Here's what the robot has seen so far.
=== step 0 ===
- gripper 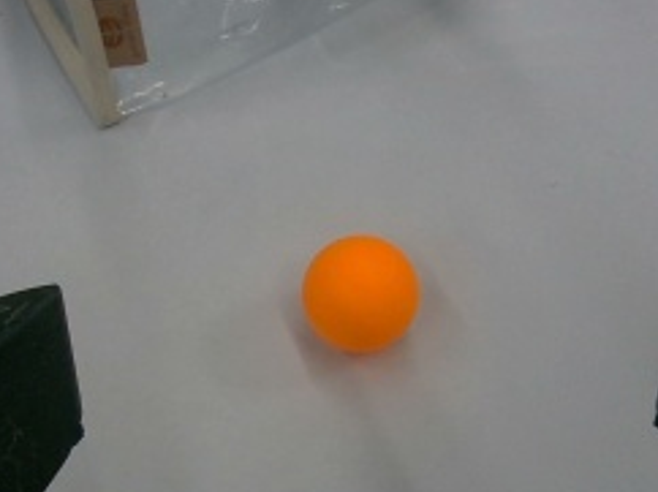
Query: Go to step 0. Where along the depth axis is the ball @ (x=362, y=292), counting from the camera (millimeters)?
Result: 190
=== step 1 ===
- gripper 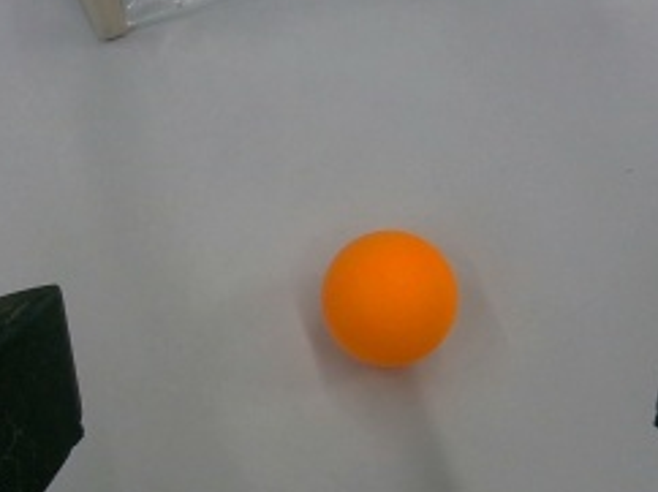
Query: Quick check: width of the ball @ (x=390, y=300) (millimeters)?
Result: 39
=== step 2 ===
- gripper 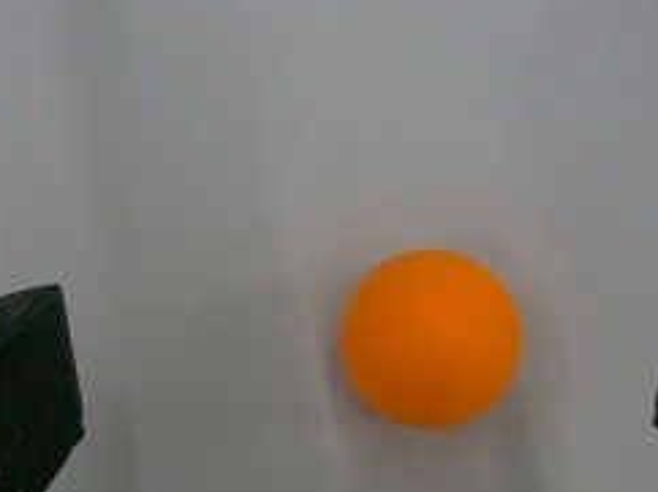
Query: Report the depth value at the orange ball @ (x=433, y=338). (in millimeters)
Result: 119
